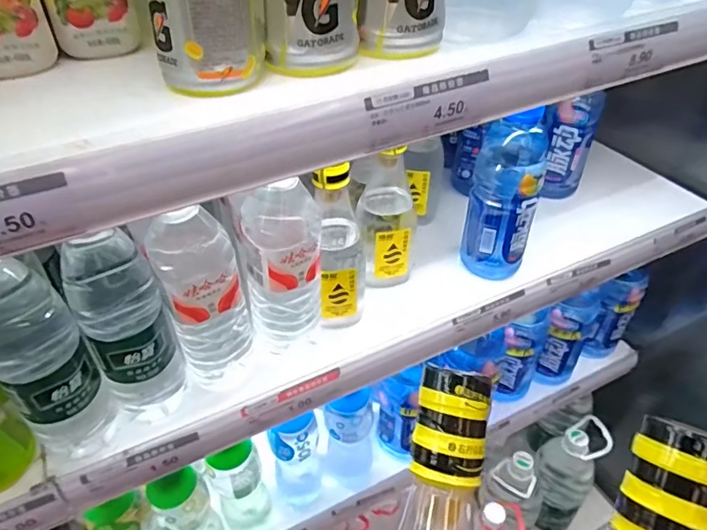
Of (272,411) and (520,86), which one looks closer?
(520,86)

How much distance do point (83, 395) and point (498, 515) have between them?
2.123 feet

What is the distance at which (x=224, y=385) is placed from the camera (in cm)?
49.9

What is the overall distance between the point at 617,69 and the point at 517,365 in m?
0.465

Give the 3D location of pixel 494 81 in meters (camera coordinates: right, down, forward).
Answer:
(0.101, -0.132, 0.372)

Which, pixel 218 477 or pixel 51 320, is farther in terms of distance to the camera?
pixel 218 477

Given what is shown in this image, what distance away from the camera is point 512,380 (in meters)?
0.803

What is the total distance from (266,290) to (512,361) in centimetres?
47.1

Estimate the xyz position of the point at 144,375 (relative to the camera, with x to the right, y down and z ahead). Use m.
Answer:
(-0.174, 0.092, 0.416)

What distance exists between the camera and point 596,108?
0.646 metres

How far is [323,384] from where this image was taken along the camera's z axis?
1.656ft

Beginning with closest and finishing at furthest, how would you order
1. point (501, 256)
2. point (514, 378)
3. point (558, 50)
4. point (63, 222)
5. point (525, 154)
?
point (63, 222), point (558, 50), point (525, 154), point (501, 256), point (514, 378)

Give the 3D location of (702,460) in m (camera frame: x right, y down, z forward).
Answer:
(0.138, 0.078, 0.209)

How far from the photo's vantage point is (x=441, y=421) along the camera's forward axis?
0.239m

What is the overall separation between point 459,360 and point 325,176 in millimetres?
351

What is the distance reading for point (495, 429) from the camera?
2.680 feet

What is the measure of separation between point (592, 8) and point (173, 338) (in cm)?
44.7

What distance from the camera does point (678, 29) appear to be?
43.9cm

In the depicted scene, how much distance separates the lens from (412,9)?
35.4cm

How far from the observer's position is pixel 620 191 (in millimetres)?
762

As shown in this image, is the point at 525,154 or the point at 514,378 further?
the point at 514,378

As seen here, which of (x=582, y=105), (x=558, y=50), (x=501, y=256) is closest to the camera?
(x=558, y=50)

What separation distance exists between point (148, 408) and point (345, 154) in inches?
12.03
